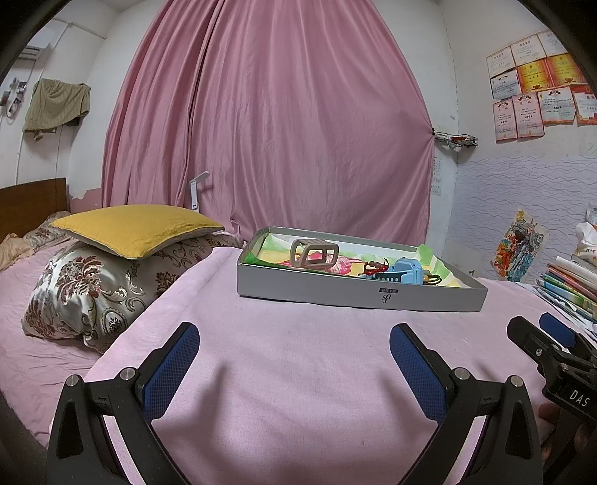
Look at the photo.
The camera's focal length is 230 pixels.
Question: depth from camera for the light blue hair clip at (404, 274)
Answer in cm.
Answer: ~27.1 centimetres

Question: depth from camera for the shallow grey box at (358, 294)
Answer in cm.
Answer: ~23.8 centimetres

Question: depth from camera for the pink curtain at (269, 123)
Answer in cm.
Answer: ~123.6 centimetres

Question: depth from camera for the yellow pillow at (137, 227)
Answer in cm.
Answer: ~47.0 centimetres

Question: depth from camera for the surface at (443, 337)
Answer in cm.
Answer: ~19.7 centimetres

